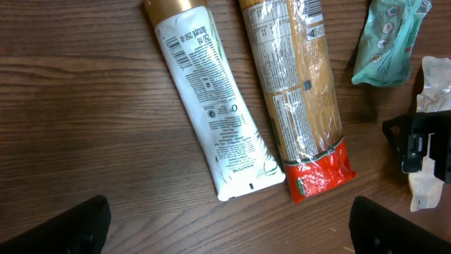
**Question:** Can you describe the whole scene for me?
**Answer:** Several packaged items lie on a brown wooden surface, including two long tube-like packages with printed labels, one ending in white and the other in red. A teal packet sits near the top right, with a crumpled whitish item below it. Dark gripper parts show at the lower corners, and another black object is at the right edge.

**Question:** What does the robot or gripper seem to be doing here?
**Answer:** Probably picking up or sorting packaged items

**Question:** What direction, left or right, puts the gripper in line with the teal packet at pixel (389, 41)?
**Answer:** right

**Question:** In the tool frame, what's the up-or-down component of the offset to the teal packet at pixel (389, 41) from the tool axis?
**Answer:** up by 46mm

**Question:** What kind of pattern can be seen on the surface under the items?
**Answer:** Wood grain

